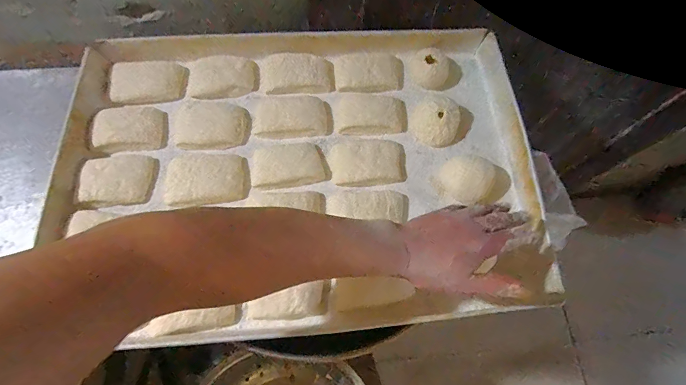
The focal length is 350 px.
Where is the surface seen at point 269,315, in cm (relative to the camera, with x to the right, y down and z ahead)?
(-8.6, 14.5, 41.6)

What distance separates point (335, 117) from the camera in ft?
1.748

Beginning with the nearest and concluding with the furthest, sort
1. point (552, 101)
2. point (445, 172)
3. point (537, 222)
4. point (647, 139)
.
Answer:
point (537, 222)
point (445, 172)
point (552, 101)
point (647, 139)

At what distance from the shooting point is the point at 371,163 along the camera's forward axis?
0.481m

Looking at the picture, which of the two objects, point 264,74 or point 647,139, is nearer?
point 264,74

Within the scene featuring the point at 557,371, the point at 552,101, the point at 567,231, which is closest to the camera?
the point at 567,231

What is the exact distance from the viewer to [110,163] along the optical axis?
0.483 metres

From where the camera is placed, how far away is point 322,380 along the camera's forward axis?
29.63 inches

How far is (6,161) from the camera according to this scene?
774mm

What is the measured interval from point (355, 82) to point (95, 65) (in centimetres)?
38.2

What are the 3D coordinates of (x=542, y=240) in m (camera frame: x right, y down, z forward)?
(0.247, 0.059, 0.439)

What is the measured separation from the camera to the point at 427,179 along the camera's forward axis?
20.19 inches

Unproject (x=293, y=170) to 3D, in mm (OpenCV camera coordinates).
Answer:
(-70, -31, 502)

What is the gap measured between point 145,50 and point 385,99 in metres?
0.377

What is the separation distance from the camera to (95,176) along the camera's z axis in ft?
1.536

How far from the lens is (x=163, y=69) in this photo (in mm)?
538

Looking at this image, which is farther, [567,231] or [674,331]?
[674,331]

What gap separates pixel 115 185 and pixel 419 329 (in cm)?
103.3

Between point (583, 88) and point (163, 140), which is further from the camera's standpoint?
point (583, 88)

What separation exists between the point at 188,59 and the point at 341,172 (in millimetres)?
299

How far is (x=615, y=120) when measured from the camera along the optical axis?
2.671ft

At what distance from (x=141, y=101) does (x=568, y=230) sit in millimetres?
862

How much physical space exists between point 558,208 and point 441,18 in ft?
2.004
